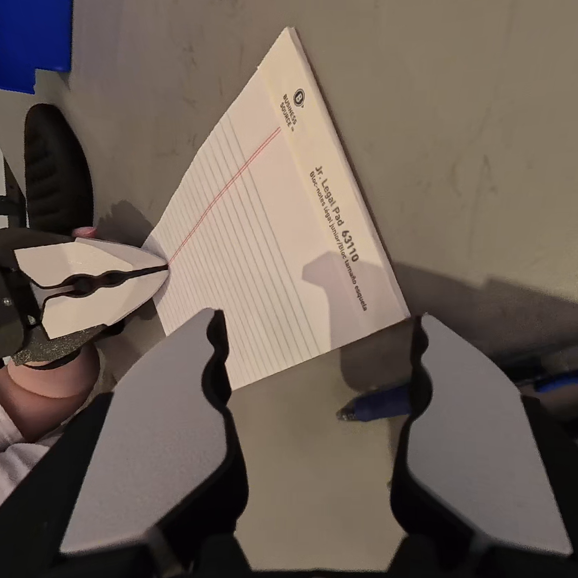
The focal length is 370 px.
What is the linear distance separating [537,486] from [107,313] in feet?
0.887

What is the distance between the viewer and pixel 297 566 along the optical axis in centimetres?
22.3

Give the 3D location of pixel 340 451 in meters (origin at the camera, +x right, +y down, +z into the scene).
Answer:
(0.026, 0.084, 0.181)

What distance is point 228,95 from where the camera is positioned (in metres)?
0.209

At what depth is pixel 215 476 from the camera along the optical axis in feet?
0.215

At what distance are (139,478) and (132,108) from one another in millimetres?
278

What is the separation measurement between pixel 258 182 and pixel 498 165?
11.6cm

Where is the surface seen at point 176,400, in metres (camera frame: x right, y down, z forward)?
(-0.025, 0.026, 0.085)

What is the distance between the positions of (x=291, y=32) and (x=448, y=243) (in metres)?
0.111

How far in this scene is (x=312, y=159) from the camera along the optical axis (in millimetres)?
171

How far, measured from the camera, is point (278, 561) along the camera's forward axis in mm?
239

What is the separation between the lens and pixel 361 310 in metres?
0.161

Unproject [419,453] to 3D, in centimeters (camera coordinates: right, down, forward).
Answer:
(2.6, 3.3, 6.8)

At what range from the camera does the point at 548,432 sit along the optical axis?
0.234ft

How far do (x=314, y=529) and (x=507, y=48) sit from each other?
23.6cm

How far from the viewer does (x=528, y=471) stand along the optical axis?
6.3 centimetres

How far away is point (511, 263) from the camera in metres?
0.115
